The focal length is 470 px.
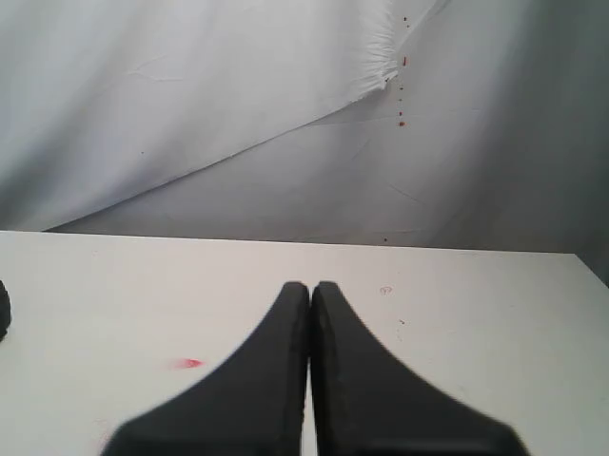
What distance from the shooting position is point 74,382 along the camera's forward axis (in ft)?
1.424

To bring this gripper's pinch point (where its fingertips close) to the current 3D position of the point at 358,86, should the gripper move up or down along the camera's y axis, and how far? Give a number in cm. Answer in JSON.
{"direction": "up", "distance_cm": 26.3}

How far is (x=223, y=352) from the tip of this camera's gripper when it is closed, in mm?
380

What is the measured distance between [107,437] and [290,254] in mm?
356

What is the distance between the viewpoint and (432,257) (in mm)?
674

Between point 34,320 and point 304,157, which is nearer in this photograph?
point 34,320

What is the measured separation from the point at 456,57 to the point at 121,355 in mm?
744

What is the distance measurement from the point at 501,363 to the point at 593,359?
0.310 feet

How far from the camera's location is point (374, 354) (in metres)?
0.081

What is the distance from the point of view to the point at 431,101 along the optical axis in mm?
900

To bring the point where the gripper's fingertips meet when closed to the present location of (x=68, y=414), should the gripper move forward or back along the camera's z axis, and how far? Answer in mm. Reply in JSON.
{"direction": "forward", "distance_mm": 277}

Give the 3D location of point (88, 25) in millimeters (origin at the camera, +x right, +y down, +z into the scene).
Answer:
(-405, -346, 890)

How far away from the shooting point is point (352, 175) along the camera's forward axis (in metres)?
0.966

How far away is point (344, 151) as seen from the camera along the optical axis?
37.37 inches

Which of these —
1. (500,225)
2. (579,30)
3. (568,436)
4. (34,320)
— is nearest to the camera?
(568,436)

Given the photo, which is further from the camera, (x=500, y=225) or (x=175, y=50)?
(x=500, y=225)

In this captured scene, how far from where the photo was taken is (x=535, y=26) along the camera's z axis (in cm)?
83.7

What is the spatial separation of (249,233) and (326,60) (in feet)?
1.318

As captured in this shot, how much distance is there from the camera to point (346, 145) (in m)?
0.945

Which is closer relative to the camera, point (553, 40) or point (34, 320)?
point (34, 320)

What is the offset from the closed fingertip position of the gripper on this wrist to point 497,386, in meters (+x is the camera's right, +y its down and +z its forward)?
(0.176, 0.129, 0.313)

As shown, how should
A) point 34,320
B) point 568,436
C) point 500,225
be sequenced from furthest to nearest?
point 500,225 → point 34,320 → point 568,436

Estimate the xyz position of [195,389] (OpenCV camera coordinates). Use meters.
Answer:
(-0.015, 0.026, 0.067)

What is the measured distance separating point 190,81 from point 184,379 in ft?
2.103

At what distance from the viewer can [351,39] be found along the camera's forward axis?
0.857 meters

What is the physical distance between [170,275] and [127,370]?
0.600 feet

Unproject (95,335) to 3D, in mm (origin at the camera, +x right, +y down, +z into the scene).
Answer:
(-219, 134, 499)
